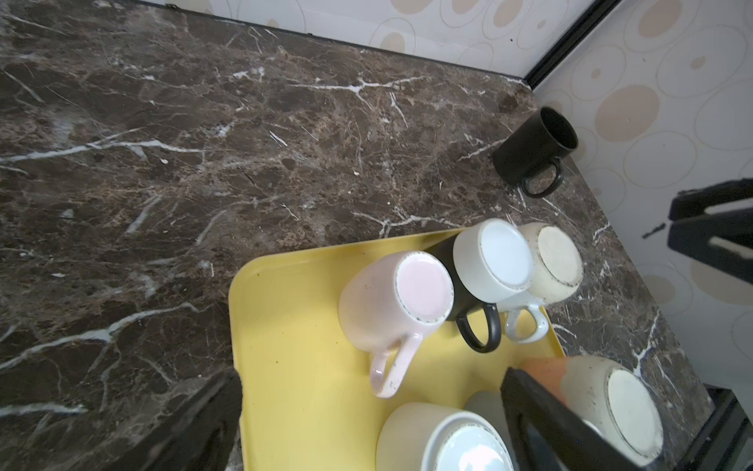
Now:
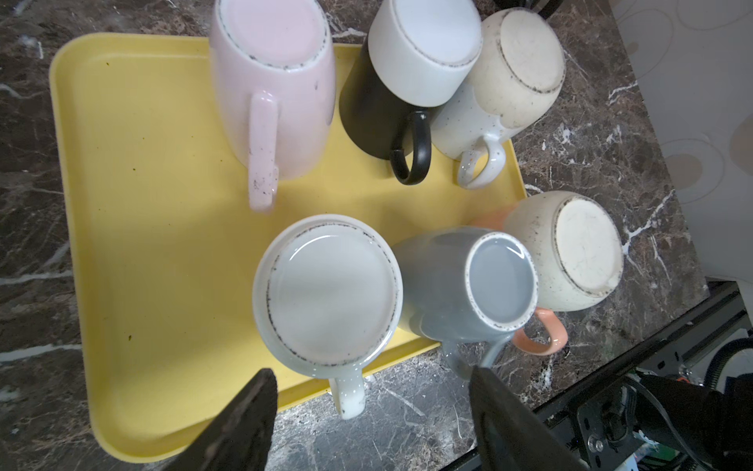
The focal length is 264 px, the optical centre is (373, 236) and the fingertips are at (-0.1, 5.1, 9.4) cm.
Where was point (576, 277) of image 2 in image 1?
[632, 442]
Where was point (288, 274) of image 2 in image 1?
out of view
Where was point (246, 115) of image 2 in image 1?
[397, 343]
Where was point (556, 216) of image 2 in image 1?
[606, 388]
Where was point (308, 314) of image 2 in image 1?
out of view
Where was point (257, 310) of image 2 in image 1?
out of view
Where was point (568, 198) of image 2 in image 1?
[609, 370]
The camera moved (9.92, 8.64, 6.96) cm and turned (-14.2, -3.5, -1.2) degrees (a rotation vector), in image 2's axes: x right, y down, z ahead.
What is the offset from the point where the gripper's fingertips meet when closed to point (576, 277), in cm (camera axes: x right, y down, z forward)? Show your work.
Match in image 1: (632, 442)
Lens distortion: small, but non-square pixels can throw off triangulation
Depth by eye ≈ 18.0 cm
Right of the camera ≈ 13.9 cm
Down from the camera ≈ 2.6 cm
Offset = (right, down, depth) - fingertips = (13.9, 2.6, 18.0) - (-0.1, 5.1, 9.4) = (14.0, -2.5, 8.6) cm
Between the fingers? no
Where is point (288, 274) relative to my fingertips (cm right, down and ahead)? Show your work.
Match in image 1: out of view, so can't triangulate
Depth by eye ≈ 13.3 cm
Right of the camera = (x - centre x) × depth / focal length = (288 - 373) × 13.3 / 264 = -4.3 cm
Down from the camera = (y - centre y) × depth / focal length = (274 - 236) × 13.3 / 264 = 1.9 cm
Offset = (right, down, depth) - fingertips = (-4.3, 1.9, 13.3) - (-0.1, 5.1, 9.4) = (-4.2, -3.2, 3.9) cm
Between the fingers? no
